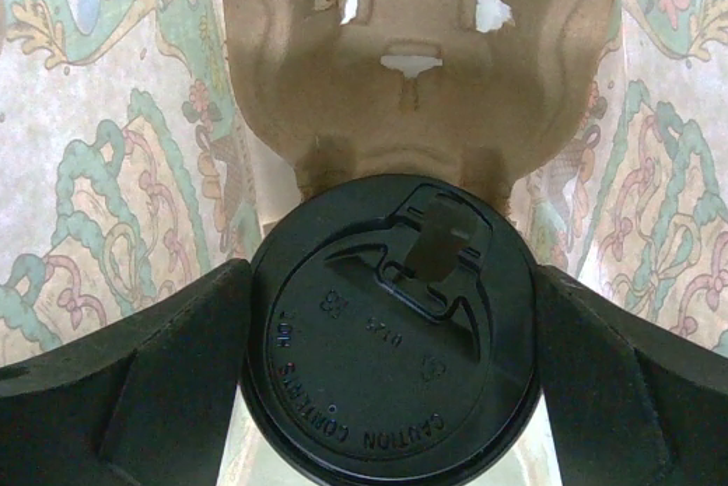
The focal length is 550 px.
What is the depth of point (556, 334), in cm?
12.0
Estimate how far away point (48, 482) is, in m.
0.062
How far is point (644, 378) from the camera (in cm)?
7.9
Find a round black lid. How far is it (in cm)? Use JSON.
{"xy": [389, 381], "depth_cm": 13.9}
